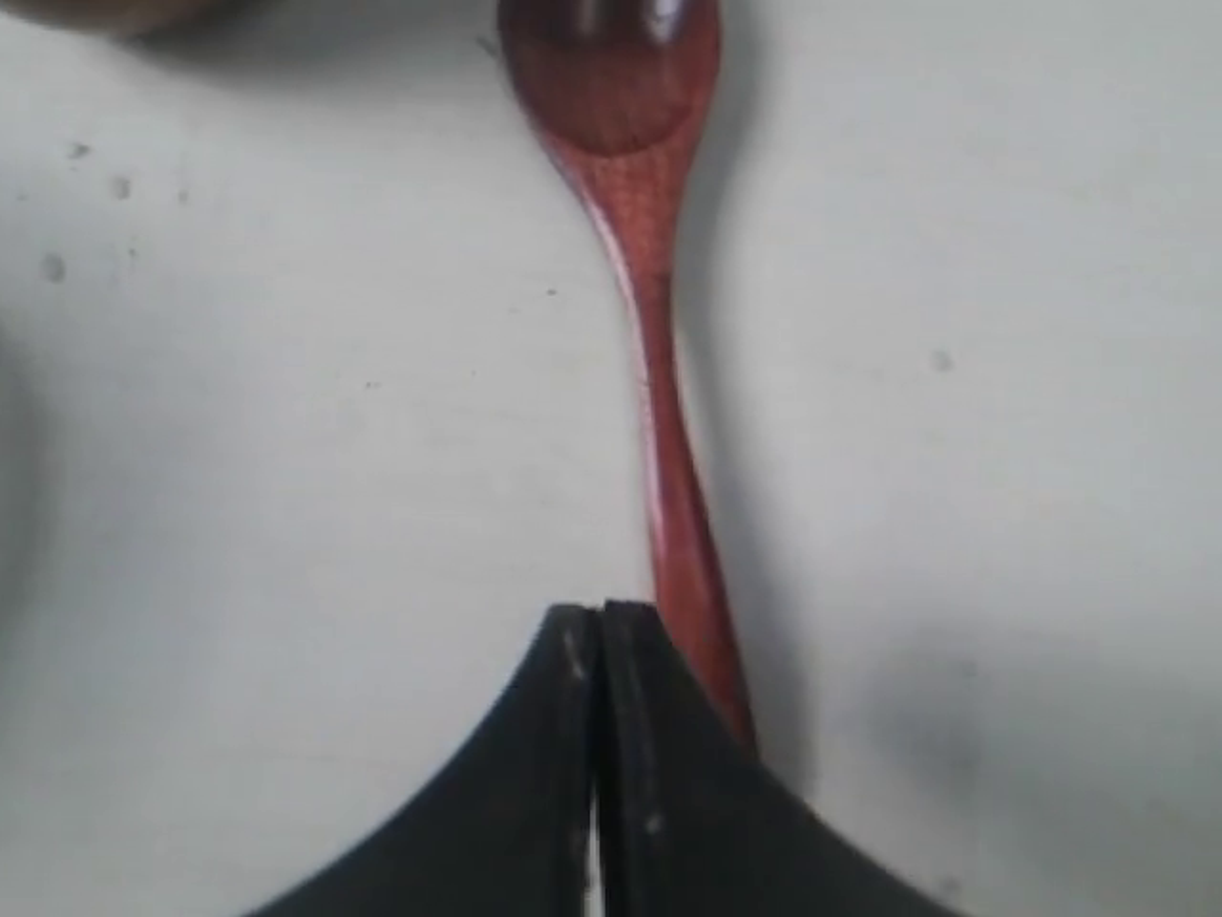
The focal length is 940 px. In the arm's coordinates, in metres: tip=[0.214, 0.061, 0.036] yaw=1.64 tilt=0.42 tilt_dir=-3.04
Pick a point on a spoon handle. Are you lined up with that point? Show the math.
Spoon handle: pixel (694, 606)
Spot straight below the gripper: (604, 612)
Gap right in the picture ≈ 0.016 m
Gap up in the picture ≈ 0.002 m
Picture right, in the arm's axes = (cos(yaw), sin(yaw)) = (cos(1.64), sin(1.64)) = (-0.069, 0.998)
Picture up, in the arm's axes = (-sin(yaw), cos(yaw)) = (-0.998, -0.069)
Move = gap right × picture right + gap up × picture up = 0.016 × (-0.069, 0.998) + 0.002 × (-0.998, -0.069) = (-0.003, 0.016) m
Target = tip + move = (0.214, 0.061) + (-0.003, 0.016) = (0.211, 0.077) m
Distance to move = √((-0.003)² + 0.016²) = 0.016 m
Lined up (within 0.02 m)? 0.016 < 0.02, so yes
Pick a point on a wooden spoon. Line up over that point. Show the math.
Wooden spoon: pixel (613, 77)
Spot straight below the gripper: (604, 612)
Gap right in the picture ≈ 0.000 m
Gap up in the picture ≈ 0.099 m
Picture right, in the arm's axes = (cos(yaw), sin(yaw)) = (cos(1.64), sin(1.64)) = (-0.069, 0.998)
Picture up, in the arm's axes = (-sin(yaw), cos(yaw)) = (-0.998, -0.069)
Move = gap right × picture right + gap up × picture up = 0.000 × (-0.069, 0.998) + 0.099 × (-0.998, -0.069) = (-0.099, -0.007) m
Target = tip + move = (0.214, 0.061) + (-0.099, -0.007) = (0.115, 0.054) m
Distance to move = √((-0.099)² + (-0.007)²) = 0.099 m
Lined up before the move (within 0.02 m)? 0.099 ≥ 0.02, so no
